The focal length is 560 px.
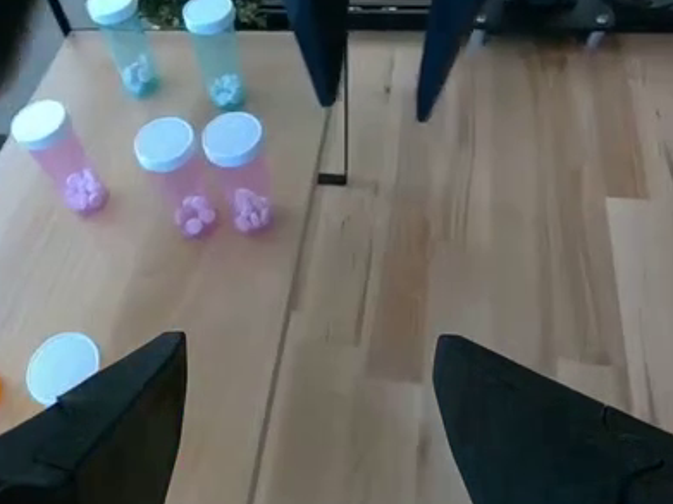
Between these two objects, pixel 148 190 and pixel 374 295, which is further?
pixel 374 295

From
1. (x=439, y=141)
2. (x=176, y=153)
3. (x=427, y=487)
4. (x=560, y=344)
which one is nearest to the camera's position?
(x=176, y=153)

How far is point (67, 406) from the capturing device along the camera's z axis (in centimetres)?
6.8

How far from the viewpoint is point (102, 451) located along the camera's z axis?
0.060m

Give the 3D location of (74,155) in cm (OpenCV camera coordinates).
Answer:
(-13.2, -4.9, 26.9)

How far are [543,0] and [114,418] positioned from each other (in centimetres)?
59.1

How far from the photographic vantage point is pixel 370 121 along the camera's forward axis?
522 millimetres

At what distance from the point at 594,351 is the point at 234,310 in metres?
0.265

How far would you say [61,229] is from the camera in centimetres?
28.6

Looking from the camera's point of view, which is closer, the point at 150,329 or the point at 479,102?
the point at 150,329

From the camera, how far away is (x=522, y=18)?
1.827 ft

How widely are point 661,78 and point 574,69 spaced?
7.2cm

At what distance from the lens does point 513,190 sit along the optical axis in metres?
0.473

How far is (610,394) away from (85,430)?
0.386m

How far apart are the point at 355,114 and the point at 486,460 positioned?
46.8 centimetres

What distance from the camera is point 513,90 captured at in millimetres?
535

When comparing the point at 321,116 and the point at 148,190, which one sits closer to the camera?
the point at 148,190

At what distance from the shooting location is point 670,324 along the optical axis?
40.6 cm

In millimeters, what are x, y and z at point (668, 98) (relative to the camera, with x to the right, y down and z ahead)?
(285, -132, 520)

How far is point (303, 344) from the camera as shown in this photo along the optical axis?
0.406 m

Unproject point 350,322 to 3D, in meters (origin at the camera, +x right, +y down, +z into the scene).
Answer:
(0.009, 0.052, 0.414)

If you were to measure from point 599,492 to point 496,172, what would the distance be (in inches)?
17.34

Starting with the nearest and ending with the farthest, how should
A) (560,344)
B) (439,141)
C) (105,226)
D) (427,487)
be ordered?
(105,226)
(427,487)
(560,344)
(439,141)
